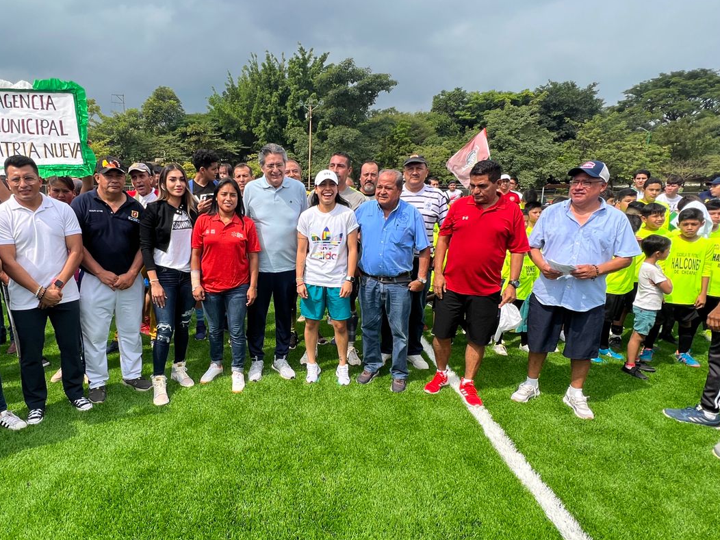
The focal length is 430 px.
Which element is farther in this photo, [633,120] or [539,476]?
[633,120]

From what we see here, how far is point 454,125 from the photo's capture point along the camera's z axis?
62650 mm

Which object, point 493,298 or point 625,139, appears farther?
point 625,139

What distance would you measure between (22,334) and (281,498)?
2.65m

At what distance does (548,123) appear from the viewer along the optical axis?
199 ft

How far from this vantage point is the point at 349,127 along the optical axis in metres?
45.2

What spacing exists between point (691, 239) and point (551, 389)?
2680 mm

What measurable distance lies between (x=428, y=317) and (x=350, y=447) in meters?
4.41

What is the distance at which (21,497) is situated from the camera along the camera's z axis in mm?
2455

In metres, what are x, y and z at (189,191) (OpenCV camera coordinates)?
(-1.88, -0.85, 4.42)

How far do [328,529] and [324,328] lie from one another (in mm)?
3909

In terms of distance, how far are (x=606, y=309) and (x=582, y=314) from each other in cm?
190

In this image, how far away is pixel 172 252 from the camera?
4.08 m

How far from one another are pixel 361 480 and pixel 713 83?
9826 cm

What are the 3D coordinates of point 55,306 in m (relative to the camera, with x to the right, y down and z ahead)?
(-2.72, 0.32, 3.36)

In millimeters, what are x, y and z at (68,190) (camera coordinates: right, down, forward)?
(-4292, -1170, 5650)

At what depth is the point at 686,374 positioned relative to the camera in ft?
18.5

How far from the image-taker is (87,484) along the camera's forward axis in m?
2.65

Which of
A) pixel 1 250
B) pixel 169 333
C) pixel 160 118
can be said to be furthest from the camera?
pixel 160 118

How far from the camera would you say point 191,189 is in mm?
5065

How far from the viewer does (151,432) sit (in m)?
3.36

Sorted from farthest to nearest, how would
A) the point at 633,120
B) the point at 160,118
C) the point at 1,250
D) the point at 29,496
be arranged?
the point at 633,120
the point at 160,118
the point at 1,250
the point at 29,496

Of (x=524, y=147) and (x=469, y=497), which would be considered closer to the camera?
(x=469, y=497)
